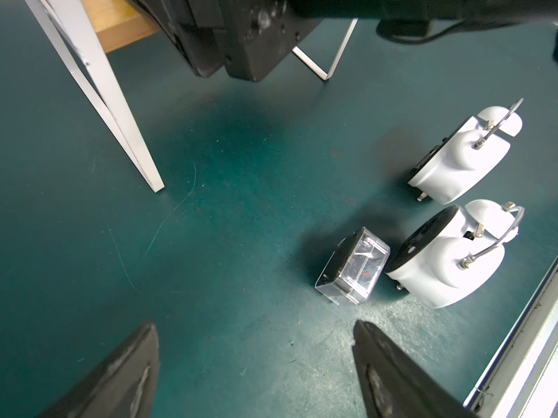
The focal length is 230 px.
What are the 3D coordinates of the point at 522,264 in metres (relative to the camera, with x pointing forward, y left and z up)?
(0.308, -0.288, -0.061)

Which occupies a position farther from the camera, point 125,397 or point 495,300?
point 495,300

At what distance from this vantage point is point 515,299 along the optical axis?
29.0 centimetres

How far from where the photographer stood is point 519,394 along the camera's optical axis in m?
0.254

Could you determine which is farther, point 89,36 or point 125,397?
point 89,36

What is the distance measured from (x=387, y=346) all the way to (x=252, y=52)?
10.7 centimetres

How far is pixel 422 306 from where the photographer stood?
266 millimetres

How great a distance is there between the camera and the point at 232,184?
27.1cm

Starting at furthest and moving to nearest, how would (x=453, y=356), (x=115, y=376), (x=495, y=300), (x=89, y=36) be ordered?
(x=495, y=300)
(x=453, y=356)
(x=89, y=36)
(x=115, y=376)

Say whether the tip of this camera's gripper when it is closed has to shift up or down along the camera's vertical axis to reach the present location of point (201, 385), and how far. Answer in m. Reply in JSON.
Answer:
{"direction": "down", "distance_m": 0.095}

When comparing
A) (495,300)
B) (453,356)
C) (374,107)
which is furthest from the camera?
(374,107)

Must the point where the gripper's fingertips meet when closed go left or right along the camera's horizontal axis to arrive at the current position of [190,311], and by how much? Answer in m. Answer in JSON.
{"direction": "left", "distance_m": 0.076}

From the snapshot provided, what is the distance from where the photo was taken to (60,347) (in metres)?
0.188

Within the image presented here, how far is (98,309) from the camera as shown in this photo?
0.203m

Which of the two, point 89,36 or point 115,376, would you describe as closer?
point 115,376

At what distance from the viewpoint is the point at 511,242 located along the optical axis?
316mm

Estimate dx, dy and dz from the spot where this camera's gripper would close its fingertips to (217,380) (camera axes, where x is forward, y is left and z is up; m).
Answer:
(0.109, 0.046, -0.093)

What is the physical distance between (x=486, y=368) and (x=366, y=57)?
16.06 inches

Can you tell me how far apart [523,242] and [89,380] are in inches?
17.22

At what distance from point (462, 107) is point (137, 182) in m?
0.479

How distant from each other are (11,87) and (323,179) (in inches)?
15.68

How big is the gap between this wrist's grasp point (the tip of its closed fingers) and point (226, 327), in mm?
143

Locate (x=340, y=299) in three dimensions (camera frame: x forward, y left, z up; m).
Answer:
(0.220, -0.054, -0.076)

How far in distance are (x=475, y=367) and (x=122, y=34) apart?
39.1 cm

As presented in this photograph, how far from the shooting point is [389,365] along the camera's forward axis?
7.8 cm

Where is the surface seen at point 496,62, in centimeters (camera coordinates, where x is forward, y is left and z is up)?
(44.5, -38.3, 24.5)

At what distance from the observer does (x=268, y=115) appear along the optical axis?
315mm
